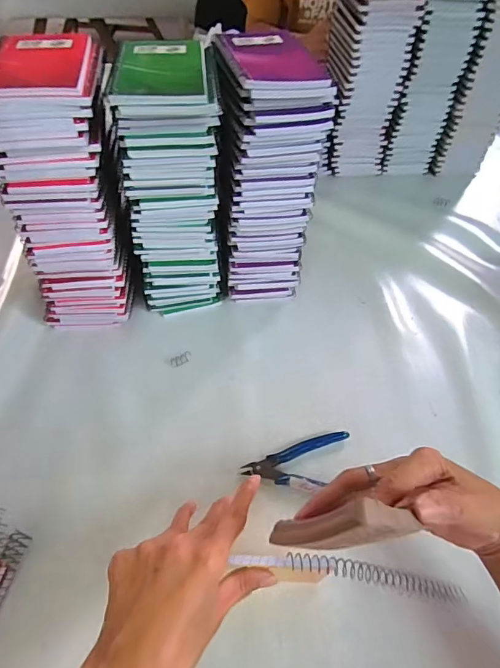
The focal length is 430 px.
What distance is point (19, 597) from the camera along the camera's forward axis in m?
0.358

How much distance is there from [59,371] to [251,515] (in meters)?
0.276

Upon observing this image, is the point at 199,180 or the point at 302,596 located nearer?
the point at 302,596

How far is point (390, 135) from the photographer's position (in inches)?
29.95

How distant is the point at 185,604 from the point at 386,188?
2.581 feet

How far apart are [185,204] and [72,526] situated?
334 millimetres

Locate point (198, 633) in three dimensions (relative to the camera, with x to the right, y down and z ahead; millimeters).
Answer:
(-32, 183, 263)

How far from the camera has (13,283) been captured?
1.910 ft

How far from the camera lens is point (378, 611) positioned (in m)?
0.360

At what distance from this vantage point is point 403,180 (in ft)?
2.742

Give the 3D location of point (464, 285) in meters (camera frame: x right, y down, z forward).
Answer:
(0.321, -0.073, 0.643)

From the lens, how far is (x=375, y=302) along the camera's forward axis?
0.592m

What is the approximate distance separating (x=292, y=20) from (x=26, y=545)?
1.391 meters

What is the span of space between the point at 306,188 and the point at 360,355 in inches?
8.22

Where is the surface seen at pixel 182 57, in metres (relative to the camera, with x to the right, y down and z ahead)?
(-0.064, -0.262, 0.408)

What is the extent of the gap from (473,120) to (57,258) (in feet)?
2.381

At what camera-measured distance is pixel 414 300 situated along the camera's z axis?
23.55 inches

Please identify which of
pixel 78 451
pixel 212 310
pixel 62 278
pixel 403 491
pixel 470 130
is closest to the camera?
pixel 403 491

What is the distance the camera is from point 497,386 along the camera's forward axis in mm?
522

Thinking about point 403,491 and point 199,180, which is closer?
point 403,491

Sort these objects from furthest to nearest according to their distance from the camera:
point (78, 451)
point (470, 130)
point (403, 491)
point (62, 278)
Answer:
point (470, 130) → point (62, 278) → point (78, 451) → point (403, 491)

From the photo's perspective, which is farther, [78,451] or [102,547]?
[78,451]

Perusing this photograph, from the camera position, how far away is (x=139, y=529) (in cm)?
39.8
